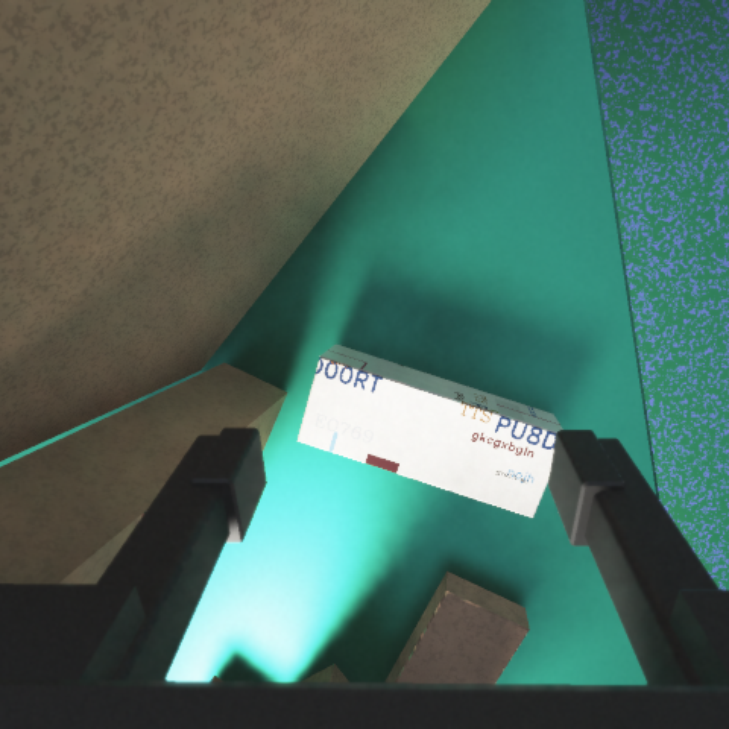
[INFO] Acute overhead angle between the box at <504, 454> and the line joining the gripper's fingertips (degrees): 17
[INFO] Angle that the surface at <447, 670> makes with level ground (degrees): 0
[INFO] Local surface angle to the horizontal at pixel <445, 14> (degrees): 90
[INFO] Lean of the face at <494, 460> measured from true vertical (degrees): 90
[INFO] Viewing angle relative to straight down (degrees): 16
